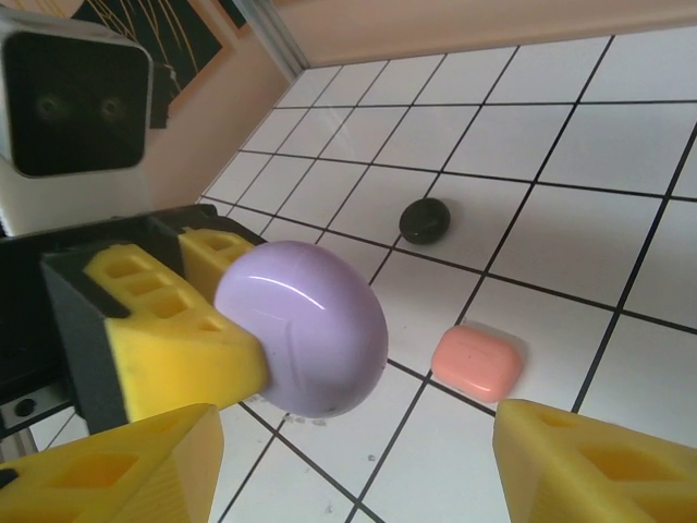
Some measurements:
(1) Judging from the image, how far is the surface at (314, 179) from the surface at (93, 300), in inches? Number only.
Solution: 18.4
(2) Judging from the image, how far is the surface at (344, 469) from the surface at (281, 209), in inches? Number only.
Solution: 13.3
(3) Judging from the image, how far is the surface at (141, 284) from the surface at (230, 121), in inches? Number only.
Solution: 28.2
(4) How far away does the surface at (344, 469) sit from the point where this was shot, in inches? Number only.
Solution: 12.7
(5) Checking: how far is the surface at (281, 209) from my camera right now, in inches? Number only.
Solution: 22.0
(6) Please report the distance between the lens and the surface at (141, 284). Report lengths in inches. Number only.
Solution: 4.7
